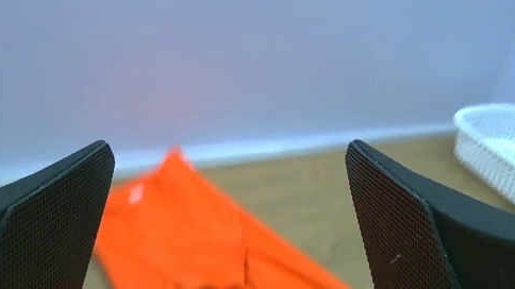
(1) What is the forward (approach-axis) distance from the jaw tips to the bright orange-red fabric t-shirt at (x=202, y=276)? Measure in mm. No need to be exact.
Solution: about 74 millimetres
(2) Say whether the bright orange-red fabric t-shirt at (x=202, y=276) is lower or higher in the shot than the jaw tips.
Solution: lower
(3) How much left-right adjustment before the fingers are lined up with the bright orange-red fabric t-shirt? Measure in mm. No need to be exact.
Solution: 47 millimetres left
